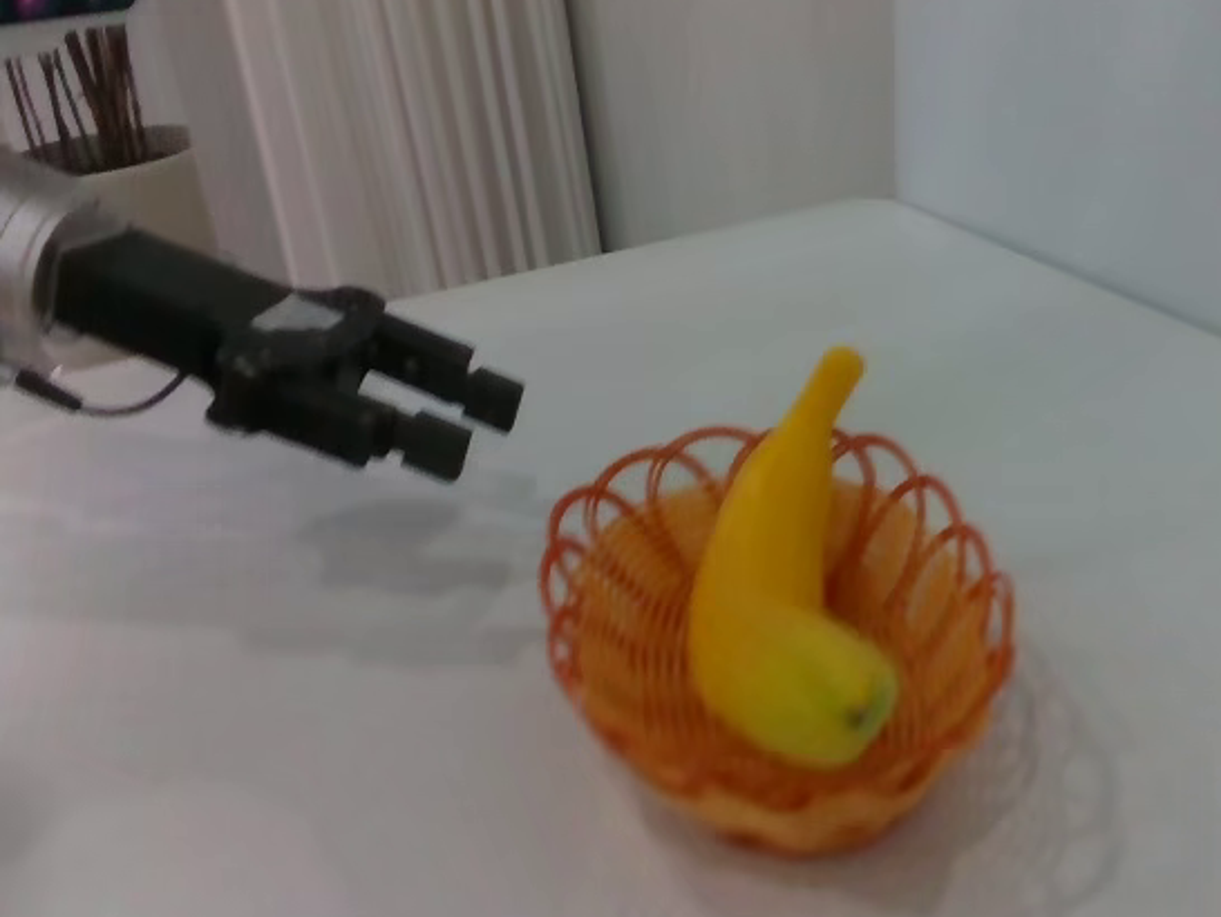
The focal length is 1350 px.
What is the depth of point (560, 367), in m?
0.633
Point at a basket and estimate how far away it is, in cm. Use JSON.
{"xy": [609, 631], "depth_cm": 38.9}
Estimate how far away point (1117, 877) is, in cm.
31.6
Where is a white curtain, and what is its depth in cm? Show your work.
Position in the image: (405, 72)
Edge pixels: (247, 101), (568, 54)
Apparent span = sqrt((568 - 247)^2 + (101 - 54)^2) = 324 px
Real span: about 31.8 cm
Depth = focal length * real span / apparent span = 1350 * 31.8 / 324 = 132.5 cm
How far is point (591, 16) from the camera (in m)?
1.311
